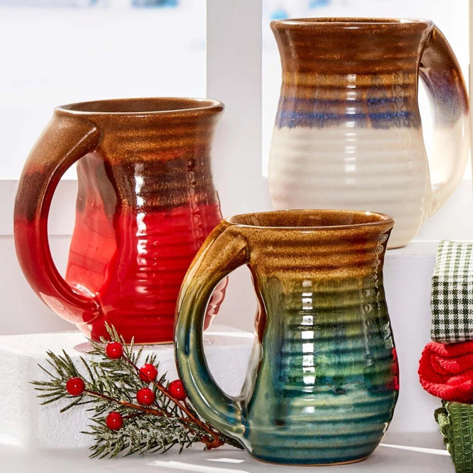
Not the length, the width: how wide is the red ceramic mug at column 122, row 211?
Somewhere near 4.4 inches.
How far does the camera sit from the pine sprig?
It's about 29.5 inches away.
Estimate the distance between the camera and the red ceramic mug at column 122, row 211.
Estimated at 30.8 inches.
